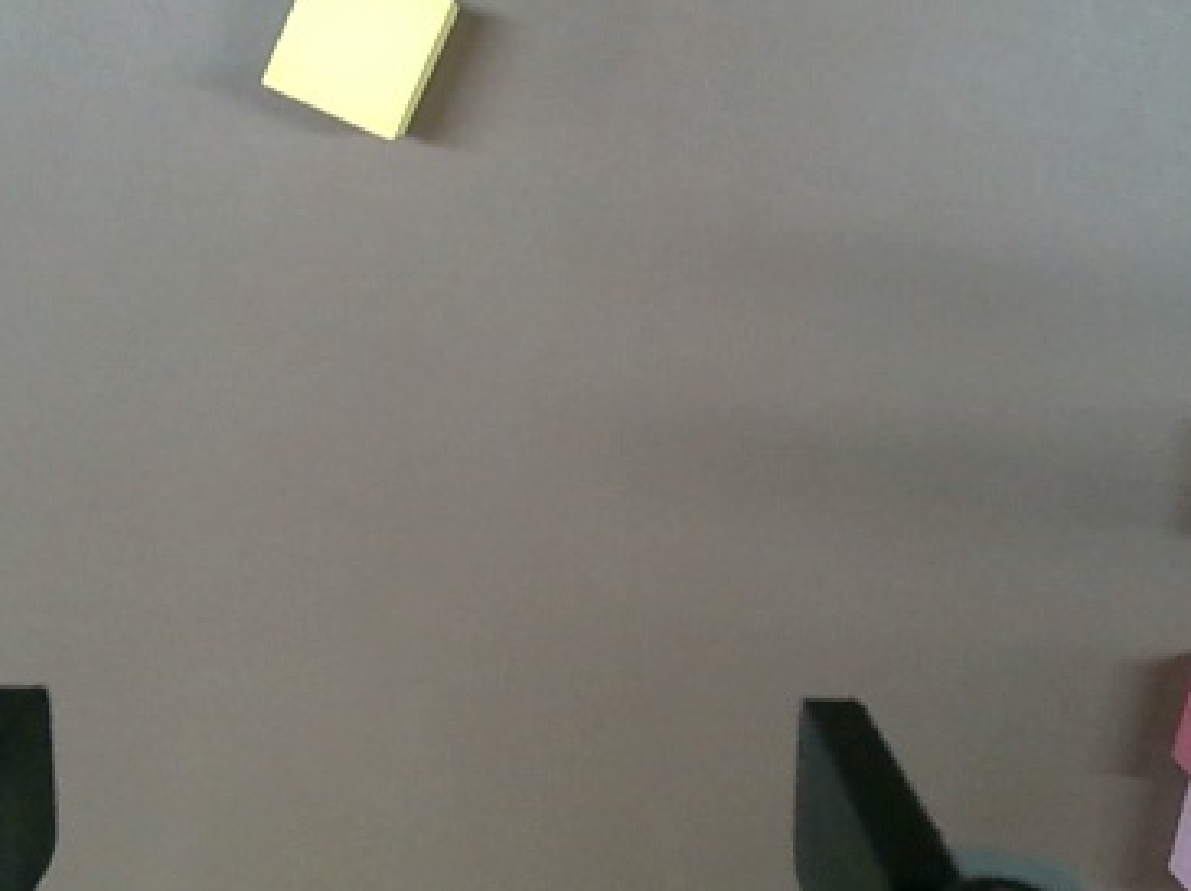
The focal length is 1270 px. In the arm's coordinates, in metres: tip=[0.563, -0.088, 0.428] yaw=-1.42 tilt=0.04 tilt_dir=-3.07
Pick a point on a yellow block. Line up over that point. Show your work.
Yellow block: pixel (360, 44)
Going straight down, the gripper lands at: (488, 298)
Offset right in the image ~ -0.048 m
Offset up in the image ~ 0.116 m
Image right, in the arm's axes = (cos(yaw), sin(yaw)) = (cos(-1.42), sin(-1.42)) = (0.150, -0.989)
Image up, in the arm's axes = (-sin(yaw), cos(yaw)) = (0.989, 0.150)
Move = offset right * image right + offset up * image up = -0.048 * (0.150, -0.989) + 0.116 * (0.989, 0.150) = (0.108, 0.065) m
Goal = tip + move = (0.563, -0.088) + (0.108, 0.065) = (0.671, -0.023) m
Length of the move = sqrt(0.108**2 + 0.065**2) = 0.126 m
Lined up before the move (within 0.02 m)? 0.126 >= 0.02, so no
